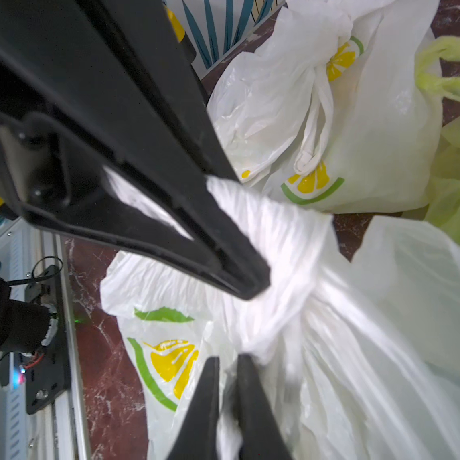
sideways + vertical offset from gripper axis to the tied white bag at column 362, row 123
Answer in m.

right 0.110 and up 0.052

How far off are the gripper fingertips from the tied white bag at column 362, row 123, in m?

0.209

